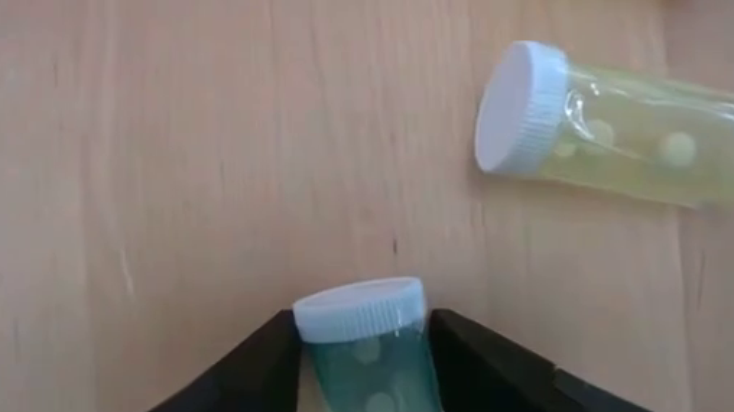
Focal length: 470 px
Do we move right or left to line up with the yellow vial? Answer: right
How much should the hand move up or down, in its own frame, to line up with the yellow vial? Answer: 0.046 m up
